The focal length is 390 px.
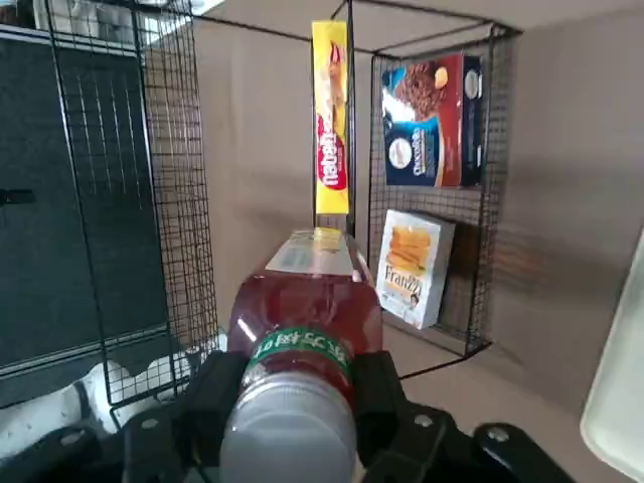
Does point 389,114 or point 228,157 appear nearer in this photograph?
point 389,114

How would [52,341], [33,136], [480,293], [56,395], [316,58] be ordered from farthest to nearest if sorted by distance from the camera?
[52,341]
[33,136]
[56,395]
[480,293]
[316,58]

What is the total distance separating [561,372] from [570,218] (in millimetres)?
187

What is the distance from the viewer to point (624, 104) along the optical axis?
38.2cm

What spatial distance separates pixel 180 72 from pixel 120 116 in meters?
0.40

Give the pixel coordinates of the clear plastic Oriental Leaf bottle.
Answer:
[312, 302]

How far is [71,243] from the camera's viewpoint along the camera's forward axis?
1.51 metres

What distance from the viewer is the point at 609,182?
401 millimetres

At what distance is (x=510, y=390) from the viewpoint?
52.2 cm

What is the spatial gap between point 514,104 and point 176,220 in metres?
1.27

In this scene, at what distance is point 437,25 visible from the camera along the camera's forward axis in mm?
520

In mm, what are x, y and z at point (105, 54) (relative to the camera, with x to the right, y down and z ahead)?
(-785, -681, 1376)

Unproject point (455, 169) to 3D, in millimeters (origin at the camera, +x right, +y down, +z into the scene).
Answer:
(158, -92, 470)

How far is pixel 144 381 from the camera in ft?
3.65

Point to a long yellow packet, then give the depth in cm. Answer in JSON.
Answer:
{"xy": [331, 131], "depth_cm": 40.4}

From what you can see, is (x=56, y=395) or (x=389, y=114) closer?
(x=389, y=114)

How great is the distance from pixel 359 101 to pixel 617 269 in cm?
44.3

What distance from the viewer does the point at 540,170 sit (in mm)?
451

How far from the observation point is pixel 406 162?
0.52m
